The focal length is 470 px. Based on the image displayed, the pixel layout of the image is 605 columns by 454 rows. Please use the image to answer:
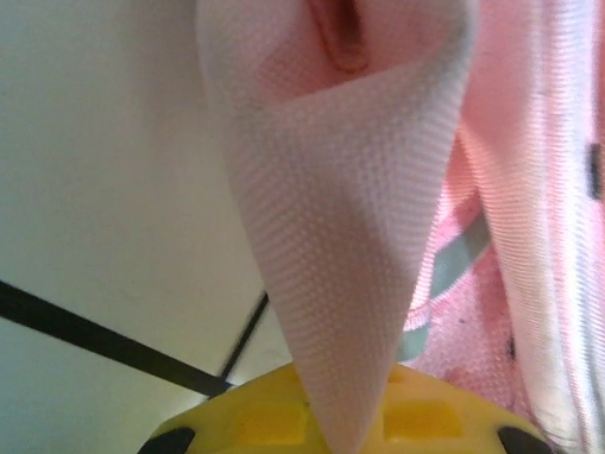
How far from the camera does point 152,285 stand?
8.2 cm

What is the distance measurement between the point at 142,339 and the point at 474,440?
0.181ft

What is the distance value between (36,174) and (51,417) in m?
0.037

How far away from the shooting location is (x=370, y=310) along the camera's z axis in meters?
0.058

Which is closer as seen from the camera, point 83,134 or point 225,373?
point 83,134

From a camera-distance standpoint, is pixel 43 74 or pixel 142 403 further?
pixel 142 403

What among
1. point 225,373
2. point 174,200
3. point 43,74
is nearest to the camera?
point 43,74

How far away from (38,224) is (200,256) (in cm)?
2.9

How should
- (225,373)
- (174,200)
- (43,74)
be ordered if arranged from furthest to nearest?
(225,373), (174,200), (43,74)

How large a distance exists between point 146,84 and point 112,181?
16mm

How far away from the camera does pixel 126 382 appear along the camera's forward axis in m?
0.082

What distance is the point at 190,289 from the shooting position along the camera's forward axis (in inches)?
3.48

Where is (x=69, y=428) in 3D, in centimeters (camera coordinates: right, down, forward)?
(-3.6, 3.1, 7.6)

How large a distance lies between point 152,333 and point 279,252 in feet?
0.128

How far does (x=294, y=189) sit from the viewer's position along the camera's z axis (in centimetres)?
5.4

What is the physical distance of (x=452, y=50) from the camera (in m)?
0.055

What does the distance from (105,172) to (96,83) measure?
0.013 metres

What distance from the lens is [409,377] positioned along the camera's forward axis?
8.0cm

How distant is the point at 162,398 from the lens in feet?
0.292

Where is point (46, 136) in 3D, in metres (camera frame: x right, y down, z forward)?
(-0.034, -0.012, 0.063)

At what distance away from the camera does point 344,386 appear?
0.061 metres

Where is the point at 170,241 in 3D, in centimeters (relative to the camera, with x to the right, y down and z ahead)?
(-2.3, 0.3, 8.2)

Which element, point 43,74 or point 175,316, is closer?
point 43,74
